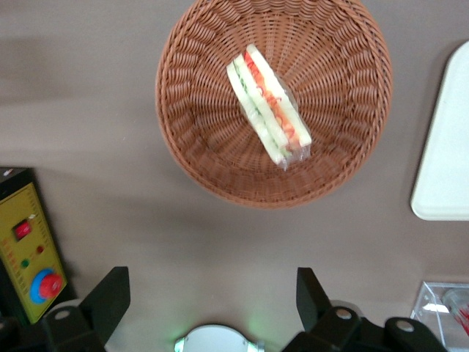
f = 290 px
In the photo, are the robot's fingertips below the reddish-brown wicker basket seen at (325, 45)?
yes

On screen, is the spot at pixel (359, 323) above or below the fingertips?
below

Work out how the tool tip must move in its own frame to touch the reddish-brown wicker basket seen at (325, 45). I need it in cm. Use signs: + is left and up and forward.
-12.6, +18.7, +23.0

